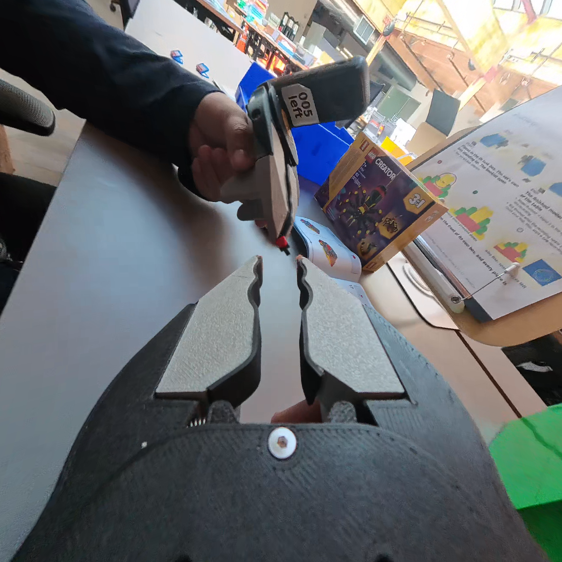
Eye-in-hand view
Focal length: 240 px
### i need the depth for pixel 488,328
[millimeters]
About 316 mm from the camera.

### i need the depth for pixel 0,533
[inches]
3.5 in.

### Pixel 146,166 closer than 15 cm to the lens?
No.

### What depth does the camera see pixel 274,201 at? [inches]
7.1 in, roughly.

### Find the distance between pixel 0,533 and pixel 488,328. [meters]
Somewhere around 0.448 m.

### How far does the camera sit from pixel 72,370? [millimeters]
Looks like 129 mm.

